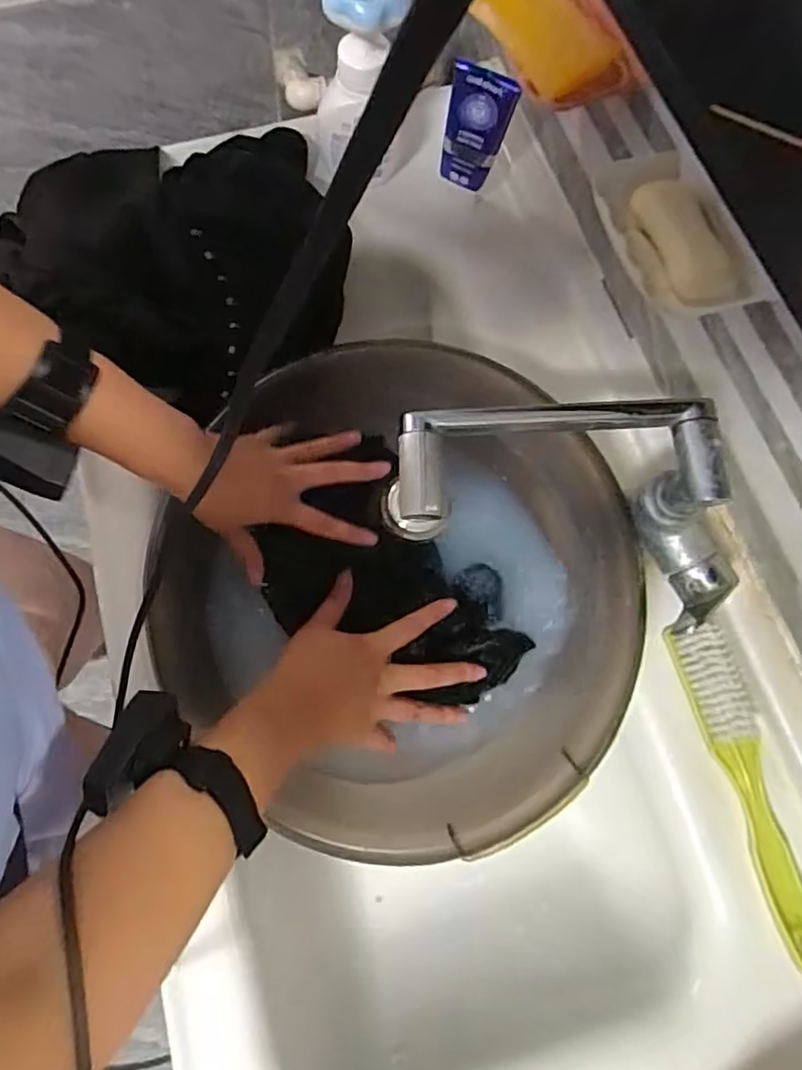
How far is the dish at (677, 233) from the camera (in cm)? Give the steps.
Edge pixels: (632, 157), (712, 313)
Real size ≈ 12.1 cm
Apparent size = √((712 - 632)² + (313 - 157)²) = 175 px
Focal length ≈ 620 px
Depth = focal length × real size / apparent size = 620 × 12.1 / 175 = 42.9 cm
